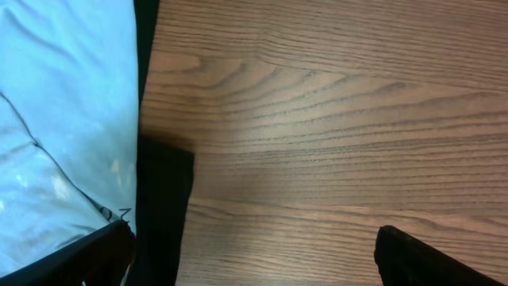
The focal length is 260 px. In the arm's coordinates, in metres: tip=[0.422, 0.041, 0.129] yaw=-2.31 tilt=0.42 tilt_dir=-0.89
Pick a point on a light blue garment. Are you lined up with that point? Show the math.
Light blue garment: pixel (69, 60)
Where the gripper would land: (243, 175)
Error right in the image ≈ -0.140 m
Error up in the image ≈ 0.094 m
Image right, in the arm's axes = (cos(yaw), sin(yaw)) = (cos(-2.31), sin(-2.31)) = (-0.674, -0.739)
Image up, in the arm's axes = (-sin(yaw), cos(yaw)) = (0.739, -0.674)
Move = error right · image right + error up · image up = -0.140 · (-0.674, -0.739) + 0.094 · (0.739, -0.674) = (0.164, 0.040) m
Goal = tip + move = (0.422, 0.041) + (0.164, 0.040) = (0.586, 0.081) m
Distance to move = √(0.164² + 0.040²) = 0.169 m
Lined up (within 0.02 m)? 0.169 ≥ 0.02, so no
